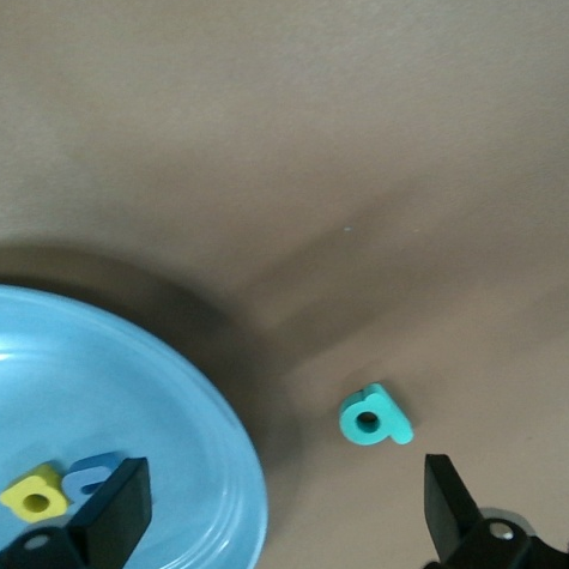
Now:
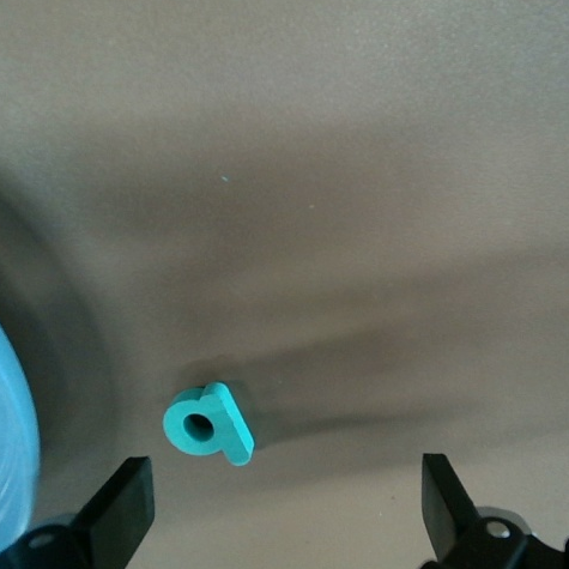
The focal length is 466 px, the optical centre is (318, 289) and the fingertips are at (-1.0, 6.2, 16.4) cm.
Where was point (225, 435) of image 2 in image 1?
[389, 422]
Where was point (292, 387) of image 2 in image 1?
[431, 371]
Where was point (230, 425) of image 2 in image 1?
[391, 414]
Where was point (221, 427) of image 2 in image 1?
[384, 417]
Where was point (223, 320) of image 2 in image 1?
[366, 335]
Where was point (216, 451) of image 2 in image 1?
[384, 437]
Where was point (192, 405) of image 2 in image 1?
[360, 406]
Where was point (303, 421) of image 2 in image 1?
[446, 396]
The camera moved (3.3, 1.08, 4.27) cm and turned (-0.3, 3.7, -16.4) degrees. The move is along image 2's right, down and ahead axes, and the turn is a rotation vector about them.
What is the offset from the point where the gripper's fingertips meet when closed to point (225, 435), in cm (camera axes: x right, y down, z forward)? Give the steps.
Match in image 1: (389, 422)
Lens distortion: small
With the camera's turn undone = (389, 422) rotated by (0.3, -3.7, 16.4) degrees = (319, 429)
Parallax in x = 319 - 225 = 94 px
Pixels from centre = 319 - 318 = 1 px
Depth = (focal length × move right - pixels from centre × move ahead) / parallax = (466 × 3.3 - 1 × 4.27) / 94 = (1537.8 - 4.27) / 94 = 1533.53 / 94 = 16.3 cm
Right of the camera = (x - centre x) × depth / focal length = (225 - 318) × 16.3 / 466 = -3.3 cm
Down from the camera = (y - centre y) × depth / focal length = (435 - 289) × 16.3 / 466 = 5.1 cm
Offset = (right, down, depth) - fingertips = (-3.3, 5.1, 16.3) - (-1.0, 6.2, 16.4) = (-2.3, -1.1, -0.1) cm
Would closing now pinch that exact spot? maybe
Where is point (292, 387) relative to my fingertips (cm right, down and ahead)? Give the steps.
Match in image 1: (431, 371)
Lens distortion: small
With the camera's turn undone = (431, 371) rotated by (0.3, -3.7, 16.4) degrees = (373, 392)
Parallax in x = 373 - 292 = 81 px
Pixels from centre = 373 - 318 = 55 px
Depth = (focal length × move right - pixels from centre × move ahead) / parallax = (466 × 3.3 - 55 × 4.27) / 81 = (1537.8 - 234.85) / 81 = 1302.95 / 81 = 16.1 cm
Right of the camera = (x - centre x) × depth / focal length = (292 - 318) × 16.1 / 466 = -0.9 cm
Down from the camera = (y - centre y) × depth / focal length = (387 - 289) × 16.1 / 466 = 3.4 cm
Offset = (right, down, depth) - fingertips = (-0.9, 3.4, 16.1) - (-1.0, 6.2, 16.4) = (0.1, -2.8, -0.3) cm
Would closing now pinch that exact spot? no
